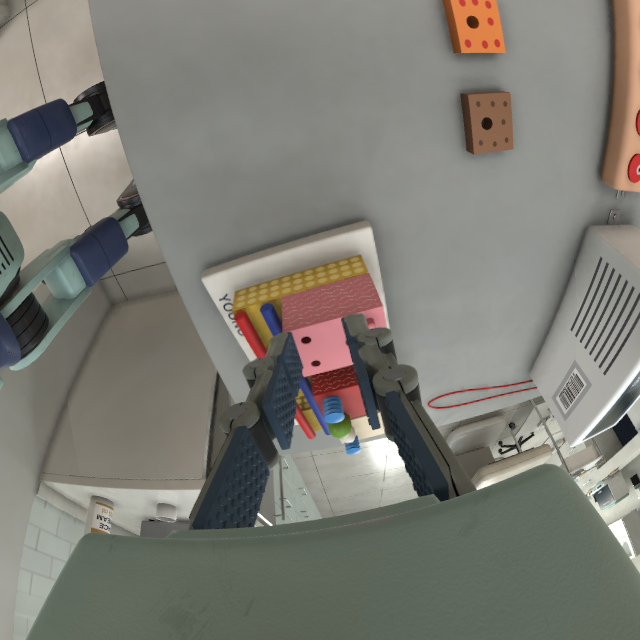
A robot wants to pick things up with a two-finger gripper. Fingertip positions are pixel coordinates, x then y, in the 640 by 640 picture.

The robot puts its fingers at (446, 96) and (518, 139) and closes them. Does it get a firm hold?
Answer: Yes

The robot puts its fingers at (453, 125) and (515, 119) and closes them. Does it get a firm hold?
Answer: Yes

